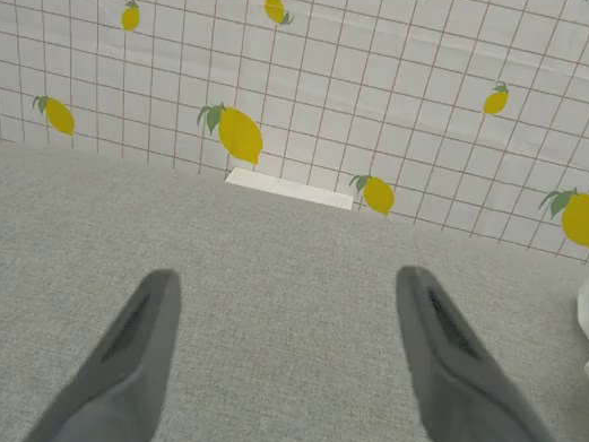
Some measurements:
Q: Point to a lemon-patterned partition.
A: (336, 31)
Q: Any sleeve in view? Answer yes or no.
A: No.
